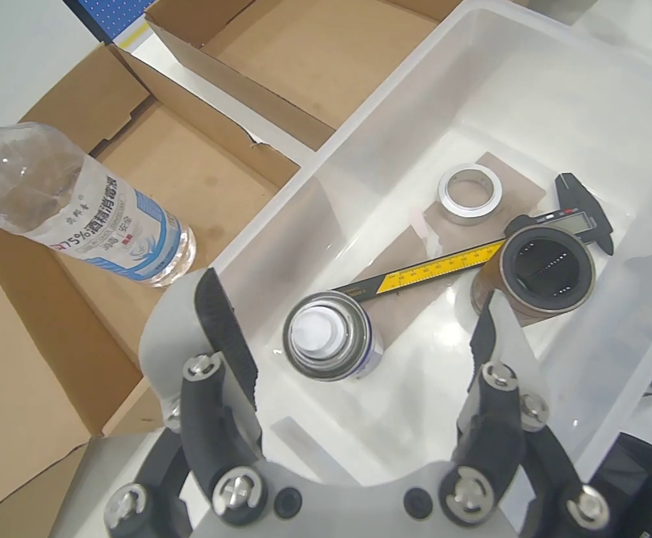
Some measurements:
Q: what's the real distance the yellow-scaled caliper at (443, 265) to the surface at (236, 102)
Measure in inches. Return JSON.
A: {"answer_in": 11.2}
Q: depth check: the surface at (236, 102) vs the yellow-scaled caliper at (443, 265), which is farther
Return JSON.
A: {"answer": "surface at (236, 102)"}
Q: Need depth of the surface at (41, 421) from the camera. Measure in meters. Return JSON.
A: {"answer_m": 0.206}
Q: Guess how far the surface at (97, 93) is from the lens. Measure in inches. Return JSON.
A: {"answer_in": 13.4}
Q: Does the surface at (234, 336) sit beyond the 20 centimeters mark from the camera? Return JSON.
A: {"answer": false}
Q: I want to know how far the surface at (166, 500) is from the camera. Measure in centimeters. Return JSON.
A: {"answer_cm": 7.4}
